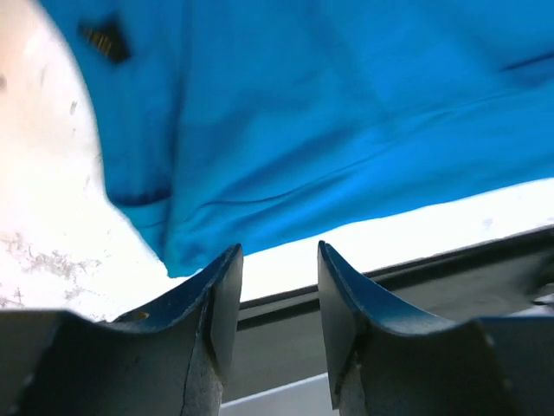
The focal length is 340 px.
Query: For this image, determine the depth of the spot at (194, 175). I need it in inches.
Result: 7.4 in
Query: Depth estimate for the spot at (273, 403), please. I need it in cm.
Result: 38.8 cm
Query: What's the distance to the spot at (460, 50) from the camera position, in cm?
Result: 18.8 cm
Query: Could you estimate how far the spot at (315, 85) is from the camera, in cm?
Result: 17.8 cm
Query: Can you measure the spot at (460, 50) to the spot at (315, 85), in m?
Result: 0.087 m
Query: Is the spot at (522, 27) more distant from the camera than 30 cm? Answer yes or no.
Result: no
